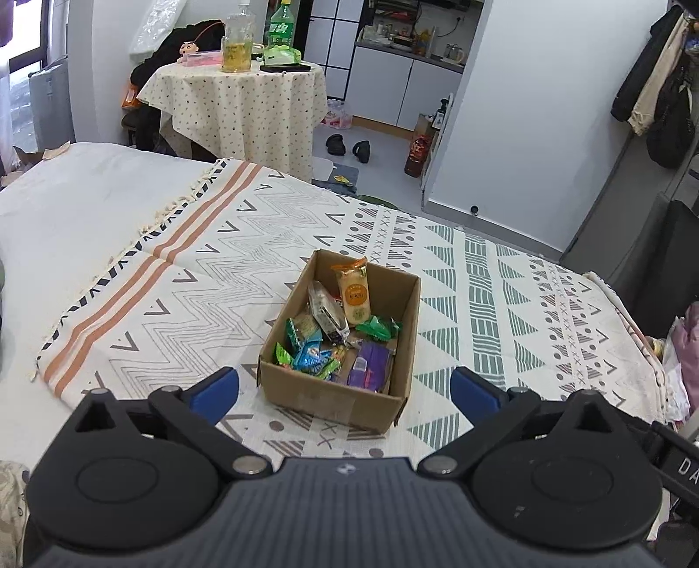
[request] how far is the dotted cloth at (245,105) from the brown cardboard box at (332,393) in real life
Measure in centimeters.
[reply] 78.6 centimeters
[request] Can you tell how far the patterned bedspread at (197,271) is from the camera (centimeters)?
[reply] 51.7 centimeters
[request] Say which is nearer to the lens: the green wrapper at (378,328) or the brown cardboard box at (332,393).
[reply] The brown cardboard box
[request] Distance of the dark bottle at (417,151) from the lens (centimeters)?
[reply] 186.6 centimeters
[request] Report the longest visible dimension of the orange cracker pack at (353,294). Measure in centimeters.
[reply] 8.3 centimeters
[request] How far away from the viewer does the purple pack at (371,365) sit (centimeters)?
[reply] 38.4 centimeters
